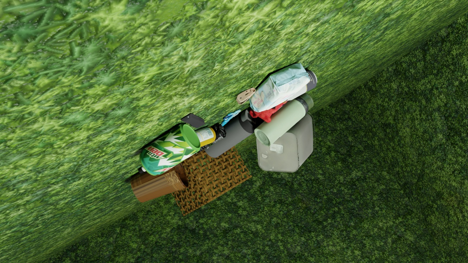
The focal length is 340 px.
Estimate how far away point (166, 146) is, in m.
0.828
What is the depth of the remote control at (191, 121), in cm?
87.3
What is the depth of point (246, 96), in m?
0.892
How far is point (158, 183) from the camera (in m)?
1.121
